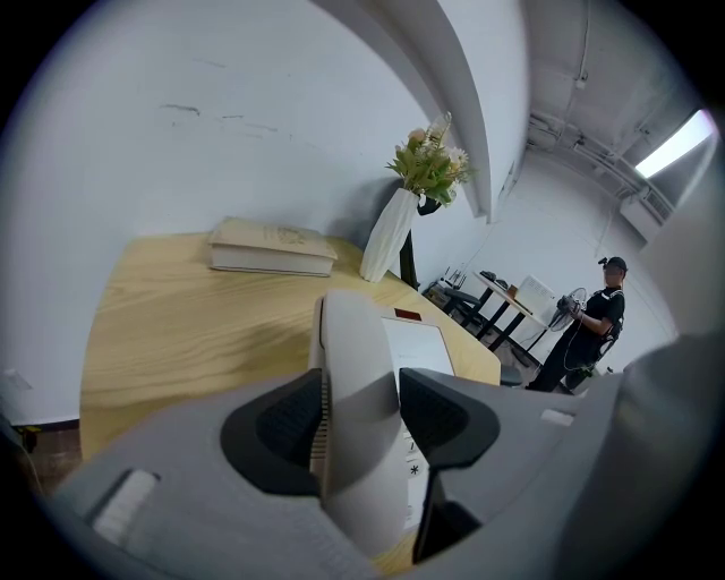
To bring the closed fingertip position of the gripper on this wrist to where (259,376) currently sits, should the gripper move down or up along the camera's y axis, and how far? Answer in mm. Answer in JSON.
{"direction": "down", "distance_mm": 33}

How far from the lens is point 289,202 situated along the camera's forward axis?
1.348 feet

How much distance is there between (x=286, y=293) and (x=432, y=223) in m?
1.202

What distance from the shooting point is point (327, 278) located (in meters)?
0.350

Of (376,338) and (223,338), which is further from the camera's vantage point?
(223,338)

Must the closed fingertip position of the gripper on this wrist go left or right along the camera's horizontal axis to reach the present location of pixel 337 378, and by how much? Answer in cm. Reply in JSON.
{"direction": "left", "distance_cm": 2.2}

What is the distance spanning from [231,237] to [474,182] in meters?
1.904

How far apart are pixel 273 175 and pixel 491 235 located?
10.768 ft

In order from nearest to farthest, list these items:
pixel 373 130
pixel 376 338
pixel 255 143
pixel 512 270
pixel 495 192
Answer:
pixel 376 338 < pixel 255 143 < pixel 373 130 < pixel 495 192 < pixel 512 270

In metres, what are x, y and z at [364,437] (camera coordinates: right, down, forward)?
(0.001, 0.073, 0.068)

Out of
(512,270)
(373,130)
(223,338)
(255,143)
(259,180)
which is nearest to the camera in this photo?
(223,338)

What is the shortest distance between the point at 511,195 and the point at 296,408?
3.710 meters

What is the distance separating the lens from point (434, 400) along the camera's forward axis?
61mm

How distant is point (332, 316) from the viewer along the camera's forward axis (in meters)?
0.112

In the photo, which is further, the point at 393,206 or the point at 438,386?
the point at 393,206

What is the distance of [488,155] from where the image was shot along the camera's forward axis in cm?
75.4

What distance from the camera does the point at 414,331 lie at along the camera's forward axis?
0.187 meters

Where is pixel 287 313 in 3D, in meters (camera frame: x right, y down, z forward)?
(-0.106, 0.034, 0.229)

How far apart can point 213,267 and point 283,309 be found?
145mm

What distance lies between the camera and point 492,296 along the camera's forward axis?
2684mm

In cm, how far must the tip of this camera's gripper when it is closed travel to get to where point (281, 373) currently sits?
10.8

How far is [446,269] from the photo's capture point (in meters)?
2.354

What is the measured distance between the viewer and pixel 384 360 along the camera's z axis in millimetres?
97

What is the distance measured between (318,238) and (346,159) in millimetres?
284

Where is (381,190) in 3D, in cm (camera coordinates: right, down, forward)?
(7.5, -39.1, 62.1)

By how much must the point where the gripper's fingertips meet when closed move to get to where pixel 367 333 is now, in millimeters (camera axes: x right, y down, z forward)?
(-5, -25, -4)

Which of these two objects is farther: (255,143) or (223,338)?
(255,143)
